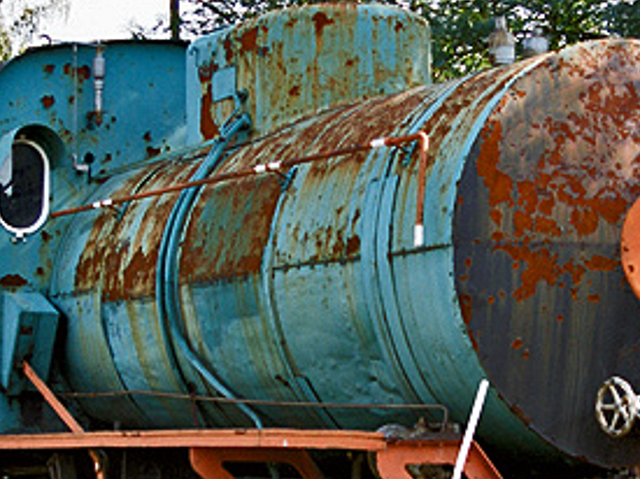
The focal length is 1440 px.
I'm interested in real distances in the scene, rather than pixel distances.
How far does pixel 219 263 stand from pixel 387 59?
58.5 inches

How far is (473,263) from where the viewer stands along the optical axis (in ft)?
17.5

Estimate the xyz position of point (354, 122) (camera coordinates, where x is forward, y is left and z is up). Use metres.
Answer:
(6.54, -0.16, 0.53)

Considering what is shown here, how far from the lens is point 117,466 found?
7751mm

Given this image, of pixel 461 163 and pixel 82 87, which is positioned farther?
pixel 82 87

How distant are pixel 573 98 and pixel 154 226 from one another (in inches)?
101

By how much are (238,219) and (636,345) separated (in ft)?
6.73

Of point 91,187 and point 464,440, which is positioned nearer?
point 464,440

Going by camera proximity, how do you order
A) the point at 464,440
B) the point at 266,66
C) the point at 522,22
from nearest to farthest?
the point at 464,440
the point at 266,66
the point at 522,22

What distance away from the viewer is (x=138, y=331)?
737 cm

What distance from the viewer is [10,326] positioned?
26.8 ft

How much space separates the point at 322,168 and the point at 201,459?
4.57 feet

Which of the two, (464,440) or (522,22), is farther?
(522,22)

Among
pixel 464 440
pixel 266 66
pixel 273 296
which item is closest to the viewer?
pixel 464 440

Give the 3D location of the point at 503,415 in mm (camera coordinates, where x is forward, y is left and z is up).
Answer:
(5402, -695, -664)

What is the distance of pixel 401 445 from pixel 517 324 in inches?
25.0

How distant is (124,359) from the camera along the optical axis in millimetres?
7568

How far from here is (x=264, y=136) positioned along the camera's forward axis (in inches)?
293

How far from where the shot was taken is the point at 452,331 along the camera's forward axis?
5.35 m

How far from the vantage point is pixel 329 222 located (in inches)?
240

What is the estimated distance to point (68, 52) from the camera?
8777mm

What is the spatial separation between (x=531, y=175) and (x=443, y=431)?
103cm

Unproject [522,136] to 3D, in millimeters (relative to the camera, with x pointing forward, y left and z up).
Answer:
(5504, -775, 395)
